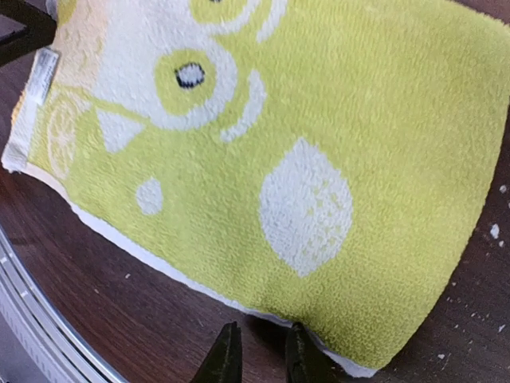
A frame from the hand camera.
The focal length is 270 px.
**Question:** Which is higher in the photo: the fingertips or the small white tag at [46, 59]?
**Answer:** The small white tag at [46, 59].

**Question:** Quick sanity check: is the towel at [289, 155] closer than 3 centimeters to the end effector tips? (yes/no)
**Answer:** No

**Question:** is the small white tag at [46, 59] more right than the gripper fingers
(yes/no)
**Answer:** No

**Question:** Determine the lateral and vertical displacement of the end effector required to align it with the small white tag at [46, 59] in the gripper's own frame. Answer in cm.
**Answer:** Left: 12.6 centimeters; up: 11.2 centimeters.

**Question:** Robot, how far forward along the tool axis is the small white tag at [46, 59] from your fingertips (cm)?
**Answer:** Approx. 6.9 centimeters.

